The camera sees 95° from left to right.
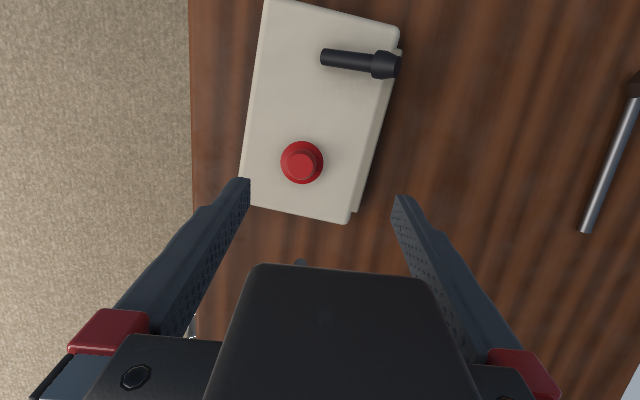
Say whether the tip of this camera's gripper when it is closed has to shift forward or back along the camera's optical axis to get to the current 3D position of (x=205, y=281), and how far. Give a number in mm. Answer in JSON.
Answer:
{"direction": "back", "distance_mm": 66}

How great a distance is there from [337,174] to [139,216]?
1196 millimetres

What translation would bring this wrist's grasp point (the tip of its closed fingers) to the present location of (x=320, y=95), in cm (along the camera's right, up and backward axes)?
(-0.1, 10.9, -14.2)

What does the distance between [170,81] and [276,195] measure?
0.99 meters

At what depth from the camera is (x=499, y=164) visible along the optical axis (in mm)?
373

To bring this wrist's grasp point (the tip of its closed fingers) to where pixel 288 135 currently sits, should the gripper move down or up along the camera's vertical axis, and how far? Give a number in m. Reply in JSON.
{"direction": "up", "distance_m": 0.070}

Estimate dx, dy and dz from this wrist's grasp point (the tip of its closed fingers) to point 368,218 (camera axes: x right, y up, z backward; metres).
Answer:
(0.064, -0.025, -0.228)

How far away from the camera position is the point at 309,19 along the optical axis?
0.951 ft

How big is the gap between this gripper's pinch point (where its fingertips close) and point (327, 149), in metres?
0.17

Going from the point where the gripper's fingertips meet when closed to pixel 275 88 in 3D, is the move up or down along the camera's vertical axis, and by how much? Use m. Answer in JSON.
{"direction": "up", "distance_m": 0.116}

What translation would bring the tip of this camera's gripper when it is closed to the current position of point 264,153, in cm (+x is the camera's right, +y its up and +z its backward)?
(-6.3, 5.1, -16.0)

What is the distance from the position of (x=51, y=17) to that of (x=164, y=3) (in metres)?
0.40

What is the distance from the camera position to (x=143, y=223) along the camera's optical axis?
1.25 metres

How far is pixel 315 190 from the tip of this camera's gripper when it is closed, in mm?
172

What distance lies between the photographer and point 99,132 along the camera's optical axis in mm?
1140

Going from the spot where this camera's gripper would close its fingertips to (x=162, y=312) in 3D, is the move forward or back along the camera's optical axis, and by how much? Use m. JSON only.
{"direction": "back", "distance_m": 0.091}

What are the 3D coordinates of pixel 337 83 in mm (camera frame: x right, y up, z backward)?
(18, 121, -306)

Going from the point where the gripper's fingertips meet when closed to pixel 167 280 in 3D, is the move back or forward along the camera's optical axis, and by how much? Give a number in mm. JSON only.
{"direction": "back", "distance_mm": 82}

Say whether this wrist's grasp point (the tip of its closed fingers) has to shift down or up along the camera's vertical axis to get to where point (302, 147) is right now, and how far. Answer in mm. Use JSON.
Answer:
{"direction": "up", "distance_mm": 56}

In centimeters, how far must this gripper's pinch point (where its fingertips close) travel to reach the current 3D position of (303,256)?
26.0
